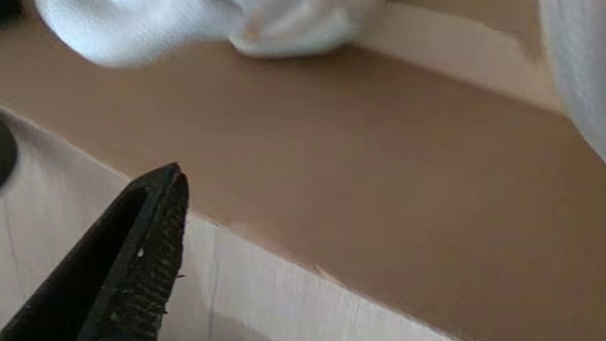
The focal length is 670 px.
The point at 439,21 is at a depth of 242 mm.
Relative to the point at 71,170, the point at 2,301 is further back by 147 mm.
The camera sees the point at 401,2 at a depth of 248 mm.
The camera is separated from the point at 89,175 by 447 mm.
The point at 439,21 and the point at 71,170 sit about 299 mm from each other.
